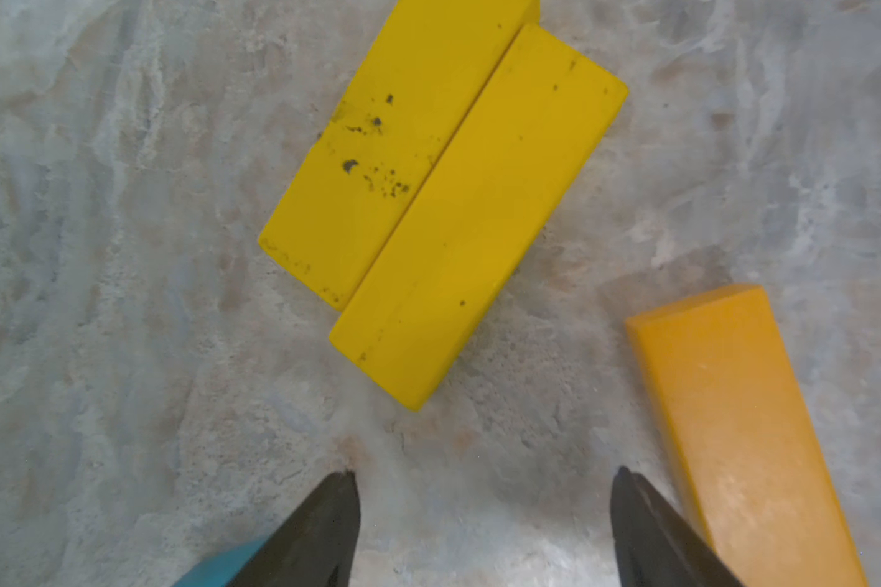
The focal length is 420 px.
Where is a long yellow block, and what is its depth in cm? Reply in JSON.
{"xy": [758, 491], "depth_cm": 9.0}
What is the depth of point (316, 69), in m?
0.116
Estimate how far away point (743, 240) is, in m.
0.102
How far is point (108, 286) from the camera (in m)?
0.124
